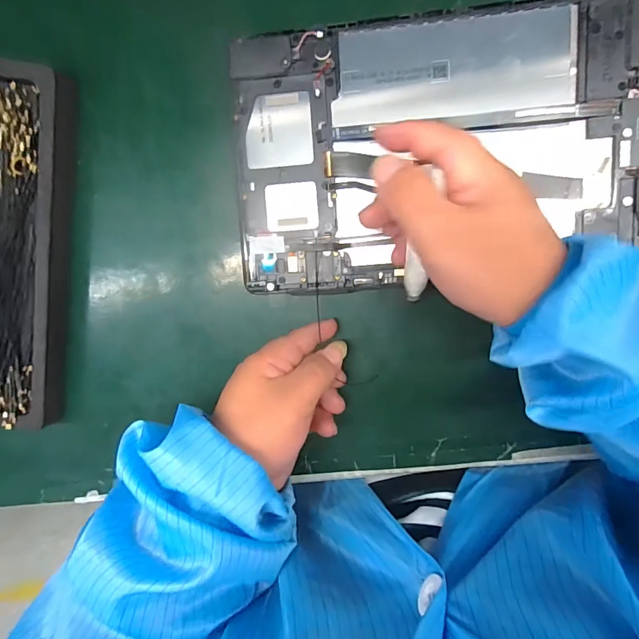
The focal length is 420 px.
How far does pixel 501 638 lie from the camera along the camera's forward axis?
0.174 meters

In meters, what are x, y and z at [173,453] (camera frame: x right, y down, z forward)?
(-0.072, 0.067, 0.211)

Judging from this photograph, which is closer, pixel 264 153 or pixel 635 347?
pixel 635 347

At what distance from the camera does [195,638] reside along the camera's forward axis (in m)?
0.228

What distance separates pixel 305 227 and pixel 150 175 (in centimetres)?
12.2

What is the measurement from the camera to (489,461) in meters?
0.292

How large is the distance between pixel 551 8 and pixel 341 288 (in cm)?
19.2

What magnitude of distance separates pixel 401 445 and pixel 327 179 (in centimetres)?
19.1

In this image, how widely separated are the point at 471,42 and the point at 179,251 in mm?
224

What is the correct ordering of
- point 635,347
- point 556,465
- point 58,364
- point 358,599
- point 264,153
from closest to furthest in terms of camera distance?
point 635,347 → point 358,599 → point 264,153 → point 556,465 → point 58,364

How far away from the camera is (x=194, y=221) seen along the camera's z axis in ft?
0.976

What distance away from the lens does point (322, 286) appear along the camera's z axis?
0.871ft

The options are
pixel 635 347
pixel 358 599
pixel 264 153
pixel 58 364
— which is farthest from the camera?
pixel 58 364

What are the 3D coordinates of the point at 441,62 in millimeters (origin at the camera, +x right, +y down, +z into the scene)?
(70, -147, 238)

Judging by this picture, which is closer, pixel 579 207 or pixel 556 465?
pixel 579 207

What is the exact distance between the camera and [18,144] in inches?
11.47

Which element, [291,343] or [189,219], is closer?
[291,343]

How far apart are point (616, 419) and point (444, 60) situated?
209mm

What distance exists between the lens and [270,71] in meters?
0.250

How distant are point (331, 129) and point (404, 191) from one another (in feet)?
0.289

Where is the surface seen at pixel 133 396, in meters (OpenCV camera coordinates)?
(-0.139, 0.058, 0.319)

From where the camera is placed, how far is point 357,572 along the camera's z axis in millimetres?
245

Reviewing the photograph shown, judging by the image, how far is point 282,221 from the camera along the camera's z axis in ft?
0.860
